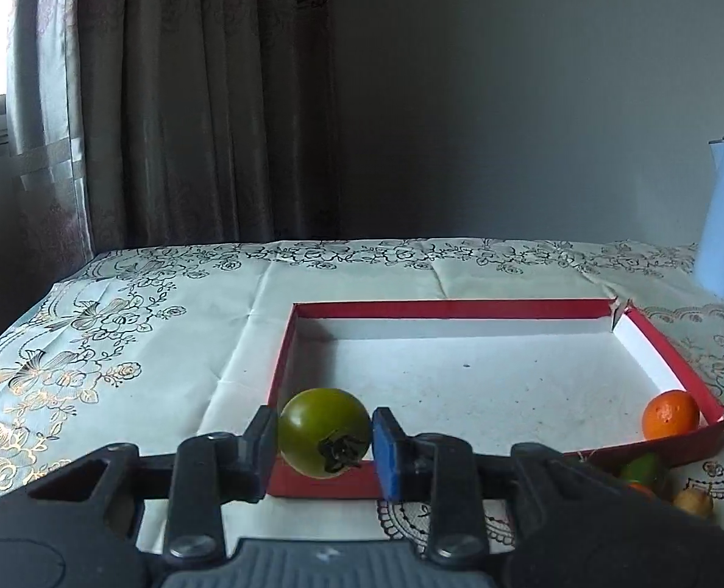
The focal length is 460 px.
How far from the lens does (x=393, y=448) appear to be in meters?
0.107

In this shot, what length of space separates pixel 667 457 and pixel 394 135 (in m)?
1.135

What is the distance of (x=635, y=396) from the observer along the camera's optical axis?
1.012 ft

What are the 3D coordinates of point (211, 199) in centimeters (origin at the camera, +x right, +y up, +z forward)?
(-29.3, 18.7, 84.2)

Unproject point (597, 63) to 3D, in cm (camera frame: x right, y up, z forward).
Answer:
(60.0, 57.7, 92.1)

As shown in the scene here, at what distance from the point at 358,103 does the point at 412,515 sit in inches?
47.36

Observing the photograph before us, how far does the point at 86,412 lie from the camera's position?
0.929 feet

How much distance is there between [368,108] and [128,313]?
99.3 cm

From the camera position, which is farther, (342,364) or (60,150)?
(60,150)

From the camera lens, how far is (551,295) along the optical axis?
0.482 meters

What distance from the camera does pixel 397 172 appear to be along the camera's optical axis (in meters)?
1.256

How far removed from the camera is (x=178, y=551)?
5.7 cm

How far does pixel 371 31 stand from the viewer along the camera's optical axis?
1132mm

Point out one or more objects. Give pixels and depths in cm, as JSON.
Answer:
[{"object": "red tray", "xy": [657, 341], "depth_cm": 33.2}, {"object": "tablecloth", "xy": [157, 359], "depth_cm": 35.4}, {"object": "green tomato", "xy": [325, 431], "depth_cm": 13.7}, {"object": "single mandarin", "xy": [671, 414], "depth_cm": 23.5}]

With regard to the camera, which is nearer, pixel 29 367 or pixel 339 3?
pixel 29 367

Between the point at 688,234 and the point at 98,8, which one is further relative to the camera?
the point at 688,234

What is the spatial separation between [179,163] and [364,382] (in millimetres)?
613

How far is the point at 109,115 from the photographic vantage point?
588 mm
